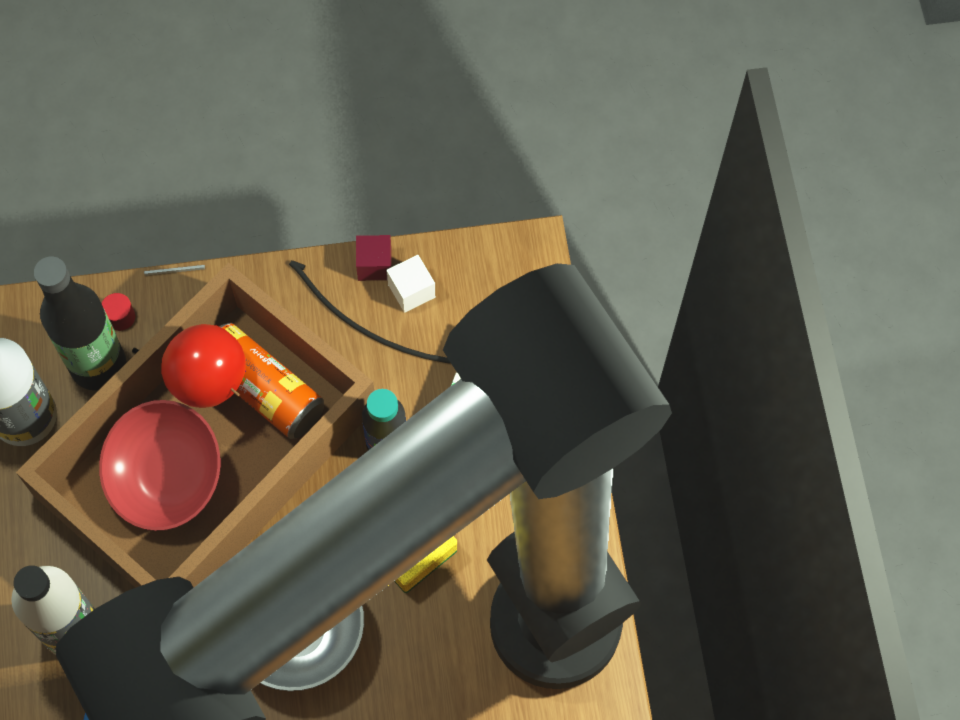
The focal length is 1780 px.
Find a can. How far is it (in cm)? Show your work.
Location: (276, 390)
Endpoints: (245, 401), (278, 361)
Apparent span = √((278 − 245)² + (401 − 361)²) = 52 px
Real span ≈ 5.3 cm
Depth = focal length × real span / apparent span = 1780 × 5.3 / 52 = 181.4 cm
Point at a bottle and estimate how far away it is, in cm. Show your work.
Location: (48, 603)
Endpoints: (24, 624), (71, 579)
Apparent span = √((71 − 24)² + (624 − 579)²) = 65 px
Real span ≈ 5.8 cm
Depth = focal length × real span / apparent span = 1780 × 5.8 / 65 = 158.8 cm
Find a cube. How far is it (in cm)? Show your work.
Location: (373, 257)
Endpoints: (374, 235), (374, 280)
Apparent span = 280 − 235 = 45 px
Real span ≈ 4.8 cm
Depth = focal length × real span / apparent span = 1780 × 4.8 / 45 = 189.9 cm
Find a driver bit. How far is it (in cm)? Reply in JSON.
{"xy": [174, 270], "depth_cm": 190.0}
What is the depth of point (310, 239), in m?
2.657
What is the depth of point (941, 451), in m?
2.540
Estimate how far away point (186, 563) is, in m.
1.707
